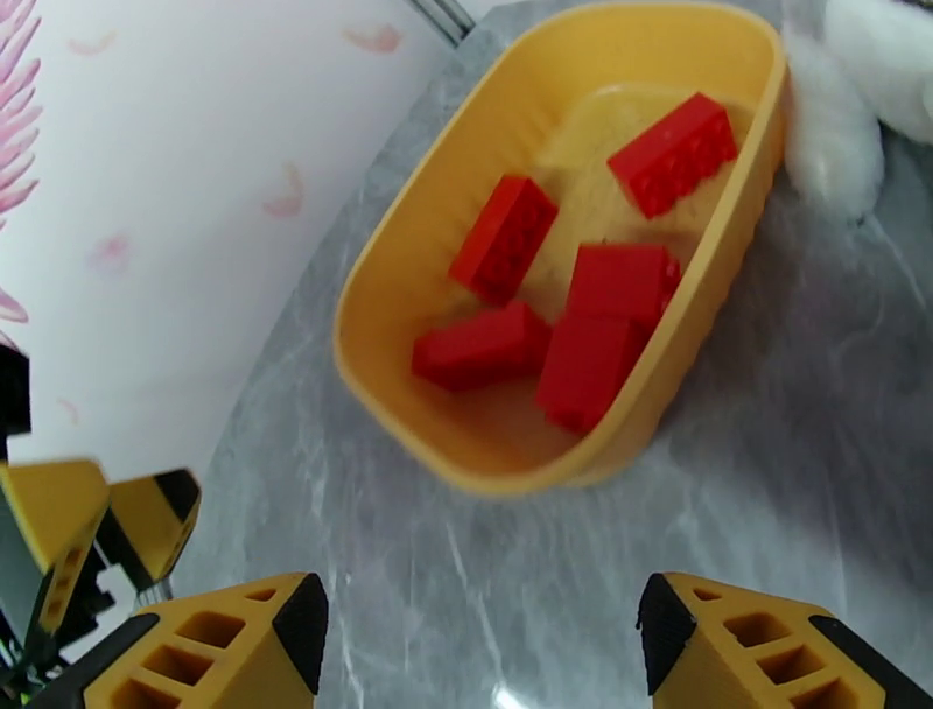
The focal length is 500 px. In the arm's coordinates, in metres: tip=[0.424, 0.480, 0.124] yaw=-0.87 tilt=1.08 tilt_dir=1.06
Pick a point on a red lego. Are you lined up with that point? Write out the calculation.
Red lego: at (493, 259)
Going straight down, the gripper lands at: (640, 589)
Error right in the picture ~ -0.045 m
Error up in the picture ~ 0.158 m
Picture right, in the arm's axes = (cos(yaw), sin(yaw)) = (cos(-0.87), sin(-0.87)) = (0.645, -0.764)
Picture up, in the arm's axes = (-sin(yaw), cos(yaw)) = (0.764, 0.645)
Move = error right * picture right + error up * picture up = -0.045 * (0.645, -0.764) + 0.158 * (0.764, 0.645) = (0.092, 0.136) m
Target = tip + move = (0.424, 0.480) + (0.092, 0.136) = (0.516, 0.616) m
Length of the move = sqrt(0.092**2 + 0.136**2) = 0.164 m
Lined up (within 0.02 m)? 0.164 >= 0.02, so no
